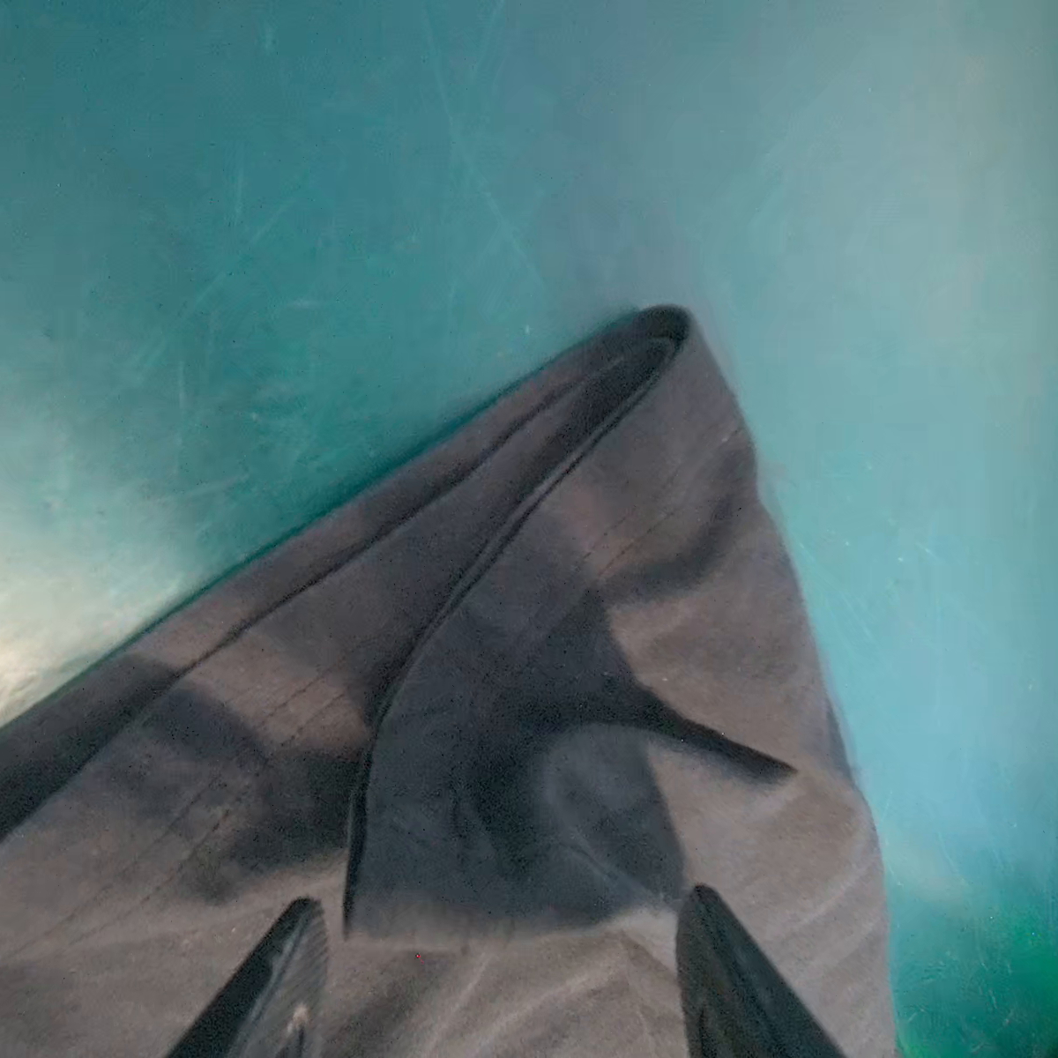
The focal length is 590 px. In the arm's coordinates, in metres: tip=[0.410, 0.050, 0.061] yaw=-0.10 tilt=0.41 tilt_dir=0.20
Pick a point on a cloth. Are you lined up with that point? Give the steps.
Cloth: at (484, 721)
Spot straight below the gripper: (411, 722)
Offset right in the image ≈ 0.017 m
Offset up in the image ≈ -0.003 m
Image right, in the arm's axes = (cos(yaw), sin(yaw)) = (cos(-0.10), sin(-0.10)) = (0.995, -0.100)
Image up, in the arm's axes = (-sin(yaw), cos(yaw)) = (0.100, 0.995)
Move = offset right × image right + offset up × image up = 0.017 × (0.995, -0.100) + (-0.003) × (0.100, 0.995) = (0.017, -0.005) m
Target = tip + move = (0.410, 0.050) + (0.017, -0.005) = (0.427, 0.045) m
Distance to move = √(0.017² + (-0.005)²) = 0.018 m
Lined up (within 0.02 m)? 0.018 < 0.02, so yes
